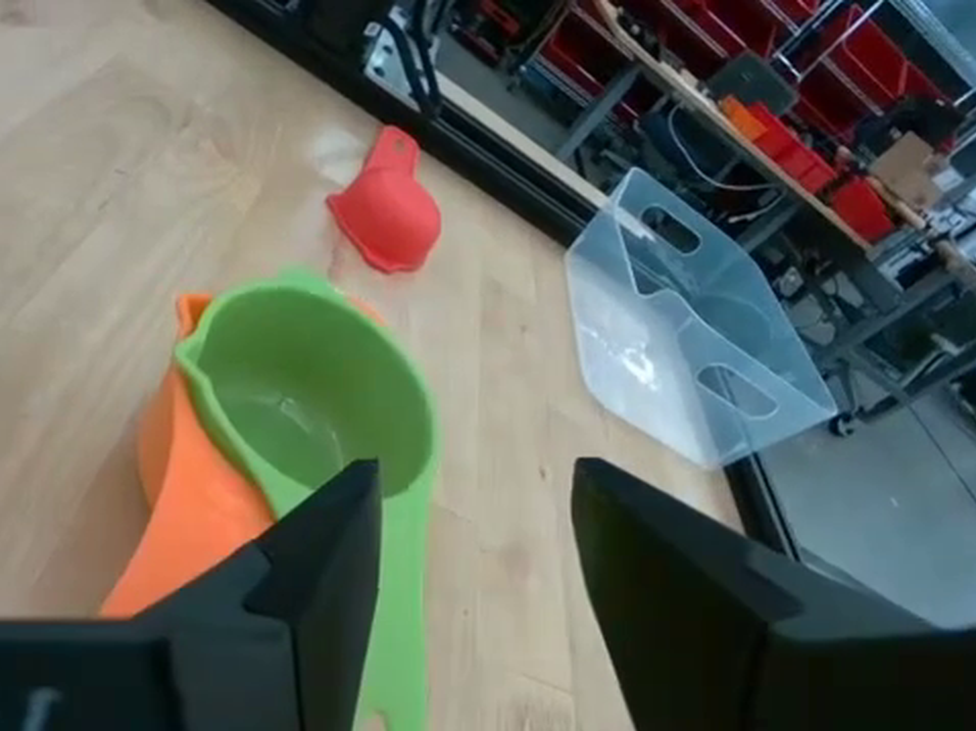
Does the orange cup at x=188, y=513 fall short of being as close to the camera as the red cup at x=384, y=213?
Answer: no
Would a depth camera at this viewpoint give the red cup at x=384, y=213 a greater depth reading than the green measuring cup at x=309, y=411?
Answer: yes
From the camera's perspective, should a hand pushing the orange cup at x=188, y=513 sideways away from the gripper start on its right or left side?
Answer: right
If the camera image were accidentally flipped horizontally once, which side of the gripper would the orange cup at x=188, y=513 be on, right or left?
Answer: right
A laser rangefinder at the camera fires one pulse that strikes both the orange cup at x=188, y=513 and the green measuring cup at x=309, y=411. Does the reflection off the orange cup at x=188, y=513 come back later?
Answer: no
